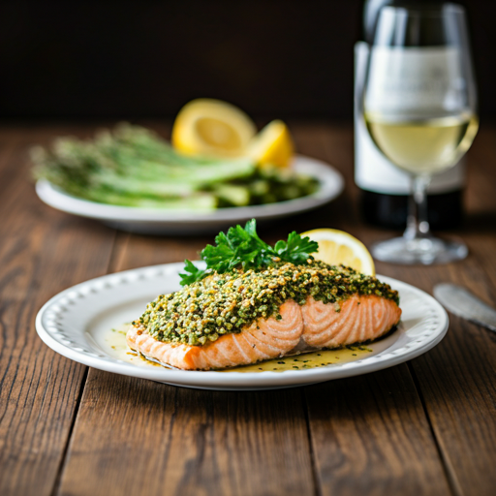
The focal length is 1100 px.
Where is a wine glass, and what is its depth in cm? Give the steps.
Position in the image: (419, 113)
Endpoints: (419, 263), (421, 9)
Size in the image = √((421 − 419)² + (263 − 9)²) = 254 px
True size ≈ 20.2 cm
Depth = focal length × true size / size in the image = 1100 × 20.2 / 254 = 87.5 cm
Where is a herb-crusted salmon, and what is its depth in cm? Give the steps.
Position in the image: (263, 308)
Endpoints: (129, 329), (394, 291)
Size in the image = √((394 − 129)² + (329 − 291)²) = 268 px
True size ≈ 15.6 cm
Depth = focal length × true size / size in the image = 1100 × 15.6 / 268 = 64.0 cm
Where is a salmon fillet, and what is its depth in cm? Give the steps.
Position in the image: (278, 333)
Endpoints: (133, 349), (400, 312)
Size in the image = √((400 − 133)² + (349 − 312)²) = 270 px
True size ≈ 15.5 cm
Depth = focal length × true size / size in the image = 1100 × 15.5 / 270 = 63.1 cm
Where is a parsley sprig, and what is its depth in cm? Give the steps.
Position in the image: (247, 253)
Endpoints: (184, 263), (317, 243)
Size in the image = √((317 − 184)² + (263 − 243)²) = 134 px
True size ≈ 8.3 cm
Depth = focal length × true size / size in the image = 1100 × 8.3 / 134 = 68.1 cm
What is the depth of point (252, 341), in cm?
61.6
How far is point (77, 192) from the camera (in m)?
1.055
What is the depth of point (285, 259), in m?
0.683
